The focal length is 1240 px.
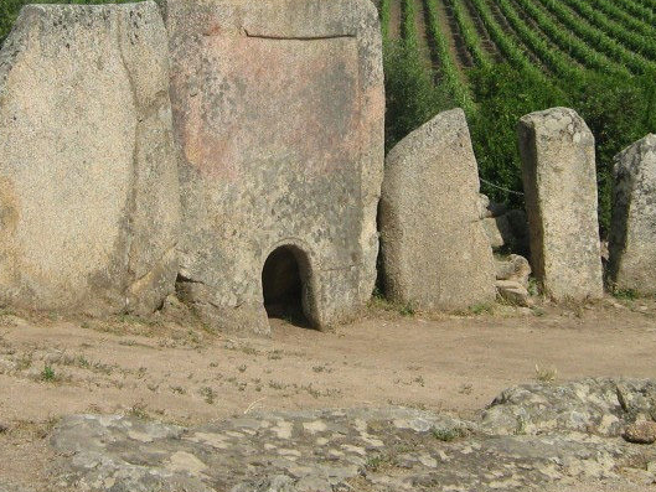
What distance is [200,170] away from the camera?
385 inches

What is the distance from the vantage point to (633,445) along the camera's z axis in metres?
6.92

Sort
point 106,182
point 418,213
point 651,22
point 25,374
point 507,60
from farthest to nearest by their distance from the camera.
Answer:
point 651,22, point 507,60, point 418,213, point 106,182, point 25,374

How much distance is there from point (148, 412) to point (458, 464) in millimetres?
1686

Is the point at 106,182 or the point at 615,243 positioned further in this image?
the point at 615,243

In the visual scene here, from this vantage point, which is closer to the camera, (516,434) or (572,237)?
(516,434)

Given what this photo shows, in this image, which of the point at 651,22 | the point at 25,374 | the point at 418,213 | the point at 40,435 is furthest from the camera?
the point at 651,22

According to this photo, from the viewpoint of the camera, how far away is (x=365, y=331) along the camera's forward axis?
34.3 feet

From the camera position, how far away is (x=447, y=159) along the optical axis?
436 inches

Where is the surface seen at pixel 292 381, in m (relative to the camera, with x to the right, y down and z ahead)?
(-0.24, 0.88, 8.14)

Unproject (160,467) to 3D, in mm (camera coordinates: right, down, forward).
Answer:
(-743, 982, 5526)

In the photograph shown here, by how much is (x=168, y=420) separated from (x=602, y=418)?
2532 millimetres

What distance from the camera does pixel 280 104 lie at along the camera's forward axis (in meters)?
10.1

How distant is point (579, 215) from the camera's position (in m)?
11.8

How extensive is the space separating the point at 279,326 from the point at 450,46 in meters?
28.2

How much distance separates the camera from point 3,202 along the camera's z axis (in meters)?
8.63

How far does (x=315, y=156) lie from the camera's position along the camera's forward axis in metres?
10.3

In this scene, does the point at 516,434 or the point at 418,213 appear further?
the point at 418,213

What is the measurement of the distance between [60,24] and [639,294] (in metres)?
6.26

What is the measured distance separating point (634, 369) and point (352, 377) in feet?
8.24

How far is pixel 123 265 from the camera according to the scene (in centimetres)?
932

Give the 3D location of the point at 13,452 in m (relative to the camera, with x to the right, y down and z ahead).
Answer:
(-1.39, 0.91, 5.47)

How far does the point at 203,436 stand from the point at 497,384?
3.08 metres
